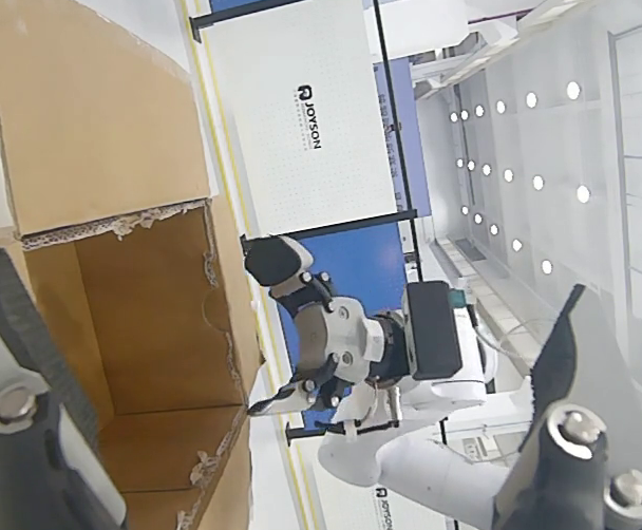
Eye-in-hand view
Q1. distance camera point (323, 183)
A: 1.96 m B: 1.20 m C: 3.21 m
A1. C

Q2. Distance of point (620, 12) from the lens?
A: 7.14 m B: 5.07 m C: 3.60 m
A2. B

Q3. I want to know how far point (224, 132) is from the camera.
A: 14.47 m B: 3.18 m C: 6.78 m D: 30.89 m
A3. B

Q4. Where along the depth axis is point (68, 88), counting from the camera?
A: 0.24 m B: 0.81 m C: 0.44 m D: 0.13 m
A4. A

